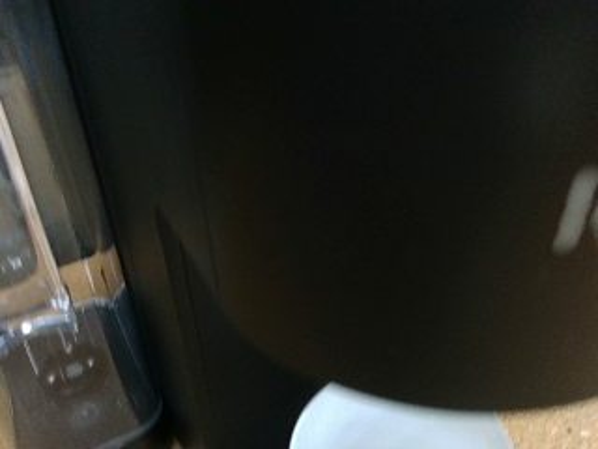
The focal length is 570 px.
What is the distance between the camera and the surface at column 447, row 66 in inches? No need to be exact. -> ~3 in
Between the surface at column 260, row 43 and the surface at column 554, row 382, how far is it in inches? No need to be exact. -> ~3 in
Looking at this photo, what's the depth of the surface at column 554, row 382 in inches? No need to be exact. -> ~4 in
From where this photo was taken, how far away is the surface at column 206, row 255 in inches? No need to be exact. -> ~5 in
Camera distance of the surface at column 200, row 176 in inches? No need to be exact. -> ~4 in
Let me know the depth of the surface at column 260, row 43. In inches, please. No need to be exact. -> ~3 in
Pick the nearer of the surface at column 126, row 337 and the surface at column 247, row 227. -> The surface at column 247, row 227
How far is the surface at column 126, row 337 from the surface at column 200, row 176 in inches? No need to be exact. -> ~7 in
